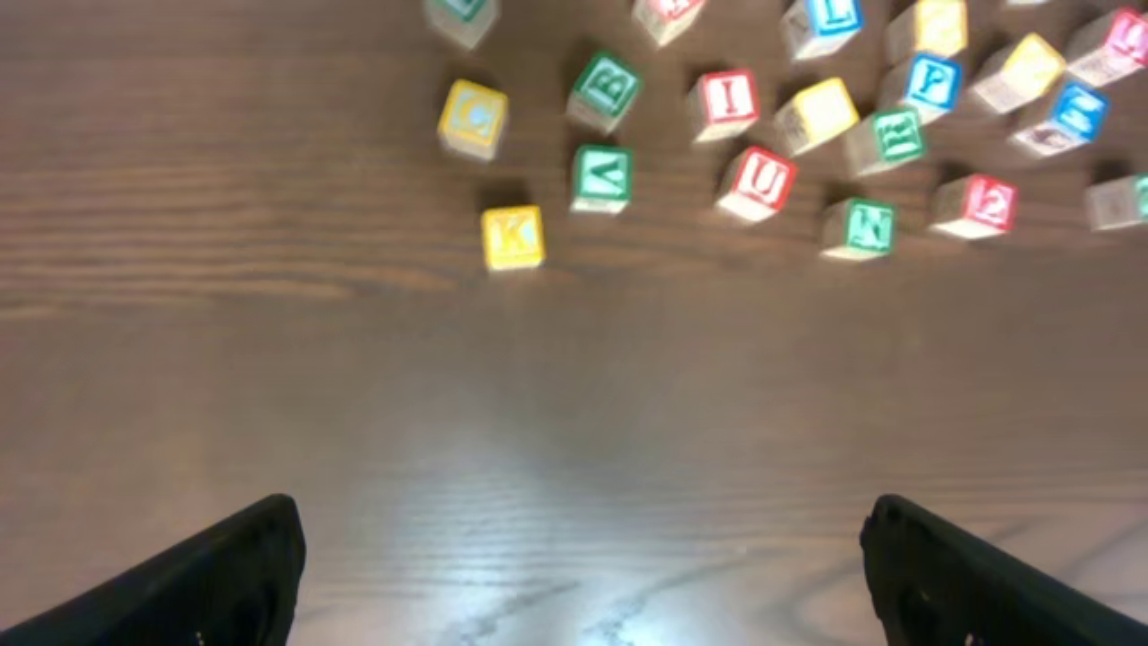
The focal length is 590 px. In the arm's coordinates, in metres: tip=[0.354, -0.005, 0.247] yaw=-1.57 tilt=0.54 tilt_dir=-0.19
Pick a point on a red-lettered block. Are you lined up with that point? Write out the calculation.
Red-lettered block: pixel (974, 200)
Spot straight below the gripper: (529, 409)
Error right in the image ≈ 0.265 m
Error up in the image ≈ 0.127 m
Image right, in the arm's axes = (cos(yaw), sin(yaw)) = (cos(-1.57), sin(-1.57)) = (0.001, -1.000)
Image up, in the arm's axes = (-sin(yaw), cos(yaw)) = (1.000, 0.001)
Move = error right × image right + error up × image up = 0.265 × (0.001, -1.000) + 0.127 × (1.000, 0.001) = (0.127, -0.265) m
New position = tip + move = (0.354, -0.005) + (0.127, -0.265) = (0.481, -0.270) m
Distance to move = √(0.127² + (-0.265)²) = 0.294 m
Lined up (within 0.02 m)? 0.294 ≥ 0.02, so no
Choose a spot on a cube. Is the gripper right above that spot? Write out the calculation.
Cube: pixel (759, 178)
Spot straight below the gripper: (529, 409)
Error right in the image ≈ 0.129 m
Error up in the image ≈ 0.134 m
Image right, in the arm's axes = (cos(yaw), sin(yaw)) = (cos(-1.57), sin(-1.57)) = (0.001, -1.000)
Image up, in the arm's axes = (-sin(yaw), cos(yaw)) = (1.000, 0.001)
Move = error right × image right + error up × image up = 0.129 × (0.001, -1.000) + 0.134 × (1.000, 0.001) = (0.134, -0.129) m
New position = tip + move = (0.354, -0.005) + (0.134, -0.129) = (0.488, -0.134) m
Distance to move = √(0.134² + (-0.129)²) = 0.186 m
Lined up (within 0.02 m)? 0.186 ≥ 0.02, so no
